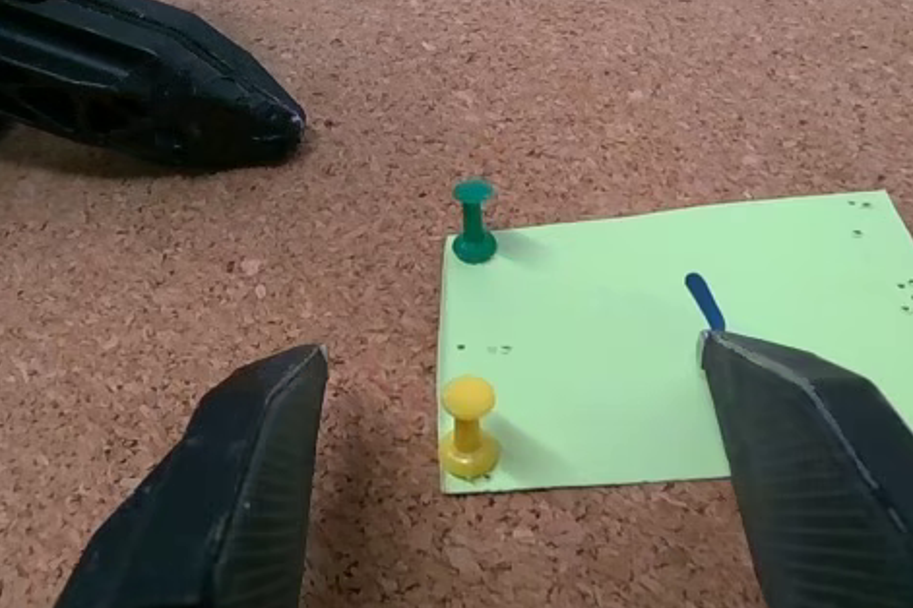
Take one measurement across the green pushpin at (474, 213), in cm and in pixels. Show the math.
Actual span ~ 1.4 cm
Endpoints: (474, 179), (474, 264)
Apparent span = 264 - 179 = 85 px
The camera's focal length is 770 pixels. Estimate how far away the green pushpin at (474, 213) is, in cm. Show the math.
Depth = focal length * actual span / apparent span = 770 * 1.4 / 85 = 12.7 cm
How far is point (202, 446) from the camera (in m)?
0.077
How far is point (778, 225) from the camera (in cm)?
12.7
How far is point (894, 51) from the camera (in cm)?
15.8
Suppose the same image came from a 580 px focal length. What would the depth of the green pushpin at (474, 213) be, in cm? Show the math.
Depth = focal length * actual span / apparent span = 580 * 1.4 / 85 = 9.6 cm
